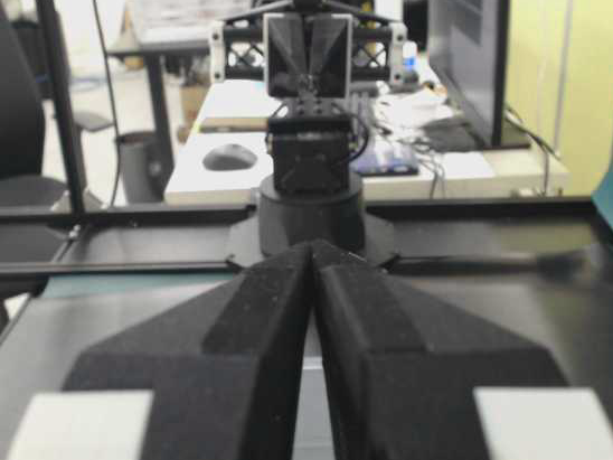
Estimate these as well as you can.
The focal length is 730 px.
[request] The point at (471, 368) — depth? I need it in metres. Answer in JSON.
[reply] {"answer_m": 0.080}
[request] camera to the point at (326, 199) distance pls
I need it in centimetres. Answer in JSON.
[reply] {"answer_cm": 70.3}
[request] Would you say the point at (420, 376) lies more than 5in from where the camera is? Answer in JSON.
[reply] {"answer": false}
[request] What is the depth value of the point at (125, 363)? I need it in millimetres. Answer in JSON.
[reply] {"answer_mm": 83}
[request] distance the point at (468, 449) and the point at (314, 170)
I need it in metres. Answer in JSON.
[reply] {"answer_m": 0.632}
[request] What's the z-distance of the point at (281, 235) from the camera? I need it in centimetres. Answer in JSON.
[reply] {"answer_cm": 72.7}
